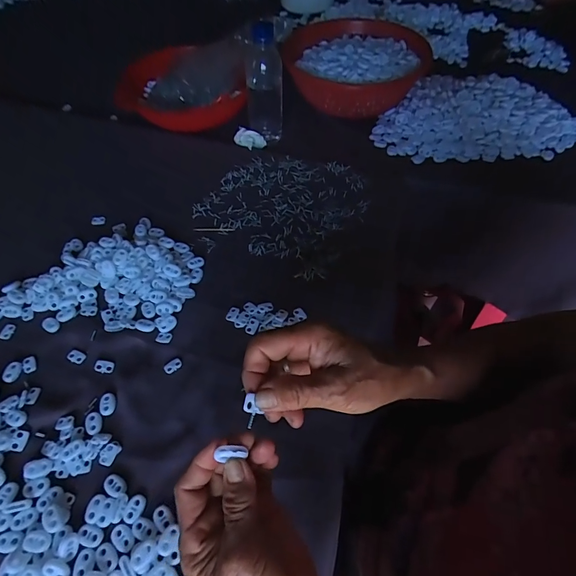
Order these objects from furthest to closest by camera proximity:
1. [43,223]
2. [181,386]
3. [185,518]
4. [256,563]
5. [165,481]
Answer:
[43,223]
[181,386]
[165,481]
[185,518]
[256,563]

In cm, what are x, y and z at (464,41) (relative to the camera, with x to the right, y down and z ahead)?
(39.0, -54.6, 81.5)

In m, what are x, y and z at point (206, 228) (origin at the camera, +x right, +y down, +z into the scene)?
(-0.115, -0.083, 0.516)

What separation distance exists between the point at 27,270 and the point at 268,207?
0.330 meters

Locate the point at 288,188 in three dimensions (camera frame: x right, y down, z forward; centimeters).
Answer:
(0.0, -15.3, 56.7)

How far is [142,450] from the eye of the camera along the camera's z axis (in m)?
0.353

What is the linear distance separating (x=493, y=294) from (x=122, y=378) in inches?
26.03

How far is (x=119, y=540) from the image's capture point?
0.309 meters

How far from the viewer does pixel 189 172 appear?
599mm

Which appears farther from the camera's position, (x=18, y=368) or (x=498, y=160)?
(x=498, y=160)

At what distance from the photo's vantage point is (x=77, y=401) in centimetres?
37.8

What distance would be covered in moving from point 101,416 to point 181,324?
0.123 metres

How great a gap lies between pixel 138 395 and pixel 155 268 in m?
0.158

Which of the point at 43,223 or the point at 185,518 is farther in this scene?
the point at 43,223

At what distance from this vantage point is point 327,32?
70.1cm

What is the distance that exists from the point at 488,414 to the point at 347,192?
377 mm

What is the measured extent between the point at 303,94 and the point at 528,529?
2.167 ft

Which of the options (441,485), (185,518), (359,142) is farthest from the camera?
(359,142)

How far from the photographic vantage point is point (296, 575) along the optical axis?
0.220 m

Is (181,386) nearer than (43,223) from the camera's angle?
Yes

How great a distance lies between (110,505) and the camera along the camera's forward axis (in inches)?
12.72

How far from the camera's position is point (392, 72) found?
61.6cm

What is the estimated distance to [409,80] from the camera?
633 mm
